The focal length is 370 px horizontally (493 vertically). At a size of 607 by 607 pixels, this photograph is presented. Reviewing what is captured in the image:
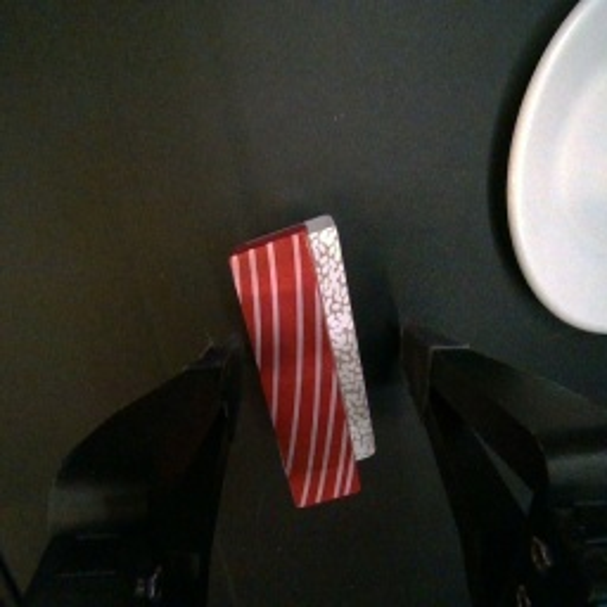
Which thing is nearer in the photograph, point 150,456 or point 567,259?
point 150,456

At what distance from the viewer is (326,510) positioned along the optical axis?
0.544 feet

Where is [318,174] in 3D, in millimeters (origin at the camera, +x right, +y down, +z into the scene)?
(5, -35, 138)

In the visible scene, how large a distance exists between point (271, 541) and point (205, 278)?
3.71 inches

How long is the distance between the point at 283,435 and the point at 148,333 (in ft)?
0.20

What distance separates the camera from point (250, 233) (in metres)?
0.14

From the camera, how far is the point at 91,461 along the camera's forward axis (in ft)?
0.24

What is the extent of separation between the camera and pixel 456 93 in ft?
0.44

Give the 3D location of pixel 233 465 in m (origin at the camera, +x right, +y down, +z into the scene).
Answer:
(-0.031, 0.053, 0.160)

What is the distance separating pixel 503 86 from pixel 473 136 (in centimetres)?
1.7

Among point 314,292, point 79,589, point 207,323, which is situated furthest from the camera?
point 207,323

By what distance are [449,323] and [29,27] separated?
172mm

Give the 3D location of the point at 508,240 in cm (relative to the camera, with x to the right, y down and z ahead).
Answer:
(8.0, -1.8, 14.6)

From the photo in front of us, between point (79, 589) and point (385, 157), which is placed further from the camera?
point (385, 157)

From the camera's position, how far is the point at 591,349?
0.16 metres

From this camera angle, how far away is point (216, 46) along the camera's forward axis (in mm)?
128

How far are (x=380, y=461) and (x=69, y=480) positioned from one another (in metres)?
0.12

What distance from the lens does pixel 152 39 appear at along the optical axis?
127 millimetres

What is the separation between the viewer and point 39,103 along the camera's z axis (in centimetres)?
13.0

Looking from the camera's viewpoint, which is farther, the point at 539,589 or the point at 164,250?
the point at 164,250

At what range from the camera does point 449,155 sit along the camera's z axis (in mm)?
138

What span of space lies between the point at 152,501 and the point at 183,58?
0.360 feet

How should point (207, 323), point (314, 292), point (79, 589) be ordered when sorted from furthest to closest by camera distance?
point (207, 323) → point (314, 292) → point (79, 589)
